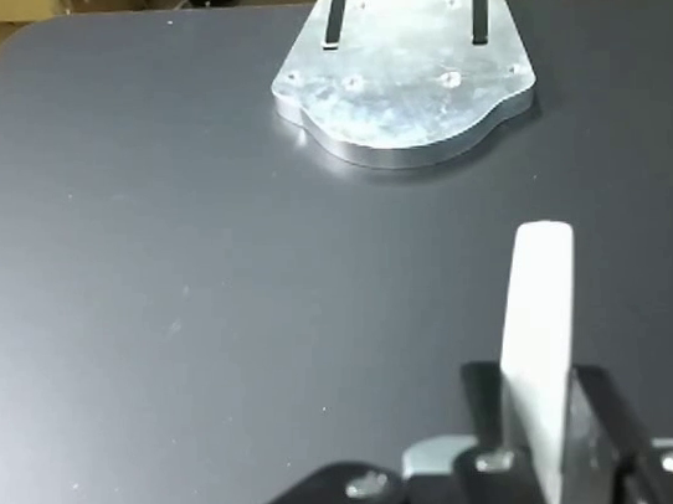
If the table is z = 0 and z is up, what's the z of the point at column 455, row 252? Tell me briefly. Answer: Measured up from the table, the point at column 455, row 252 is at 0.0 in.
